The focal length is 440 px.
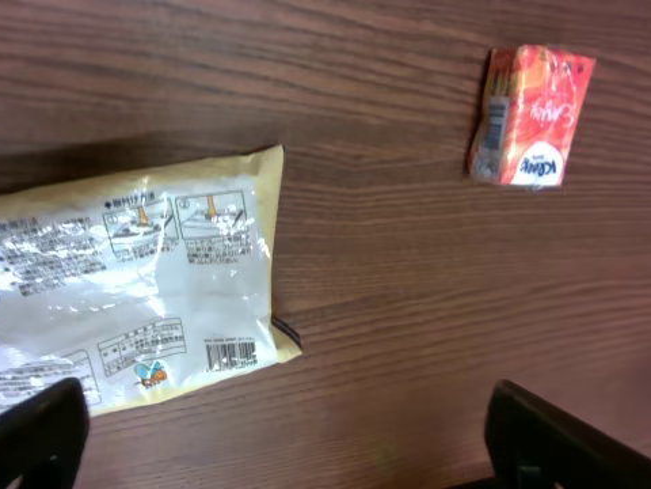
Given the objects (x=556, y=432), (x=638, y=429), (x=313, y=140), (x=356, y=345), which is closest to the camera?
(x=556, y=432)

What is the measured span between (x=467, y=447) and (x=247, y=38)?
0.370m

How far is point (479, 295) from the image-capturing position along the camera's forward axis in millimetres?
331

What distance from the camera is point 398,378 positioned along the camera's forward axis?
330mm

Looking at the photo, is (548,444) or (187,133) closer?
(548,444)

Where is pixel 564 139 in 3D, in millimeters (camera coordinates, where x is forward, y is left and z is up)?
(265, -137, 60)

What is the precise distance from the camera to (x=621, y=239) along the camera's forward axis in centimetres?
37.0

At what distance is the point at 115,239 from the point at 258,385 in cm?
14.3

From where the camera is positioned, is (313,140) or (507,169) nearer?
(313,140)

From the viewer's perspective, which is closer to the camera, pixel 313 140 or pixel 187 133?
pixel 187 133

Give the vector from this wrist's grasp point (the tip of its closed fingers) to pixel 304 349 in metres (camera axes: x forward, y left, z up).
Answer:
(0.193, 0.005, -0.034)

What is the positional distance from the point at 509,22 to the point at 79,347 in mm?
286

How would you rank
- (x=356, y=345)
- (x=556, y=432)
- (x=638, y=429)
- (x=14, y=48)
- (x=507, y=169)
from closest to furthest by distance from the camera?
(x=556, y=432)
(x=14, y=48)
(x=507, y=169)
(x=356, y=345)
(x=638, y=429)

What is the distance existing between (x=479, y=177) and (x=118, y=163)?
205 mm

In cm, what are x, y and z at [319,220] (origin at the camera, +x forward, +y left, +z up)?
(25.7, 0.4, 1.4)

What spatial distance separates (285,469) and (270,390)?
76 mm

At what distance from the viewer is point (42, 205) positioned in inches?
6.85

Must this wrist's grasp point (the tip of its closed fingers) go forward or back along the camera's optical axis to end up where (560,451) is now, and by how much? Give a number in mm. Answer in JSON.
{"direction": "back", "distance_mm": 21}

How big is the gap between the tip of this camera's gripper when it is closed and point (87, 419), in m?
0.044

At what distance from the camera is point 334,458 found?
1.103 ft

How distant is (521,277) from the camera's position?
341 millimetres

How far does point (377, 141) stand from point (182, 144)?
0.108 metres

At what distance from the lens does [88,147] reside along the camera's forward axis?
7.66 inches

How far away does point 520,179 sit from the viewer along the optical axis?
263 mm

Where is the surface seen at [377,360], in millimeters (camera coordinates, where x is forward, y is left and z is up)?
(316, -36, -82)

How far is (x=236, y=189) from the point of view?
0.652ft

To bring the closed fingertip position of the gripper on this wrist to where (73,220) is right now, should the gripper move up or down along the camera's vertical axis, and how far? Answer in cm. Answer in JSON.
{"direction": "up", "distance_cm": 4.4}
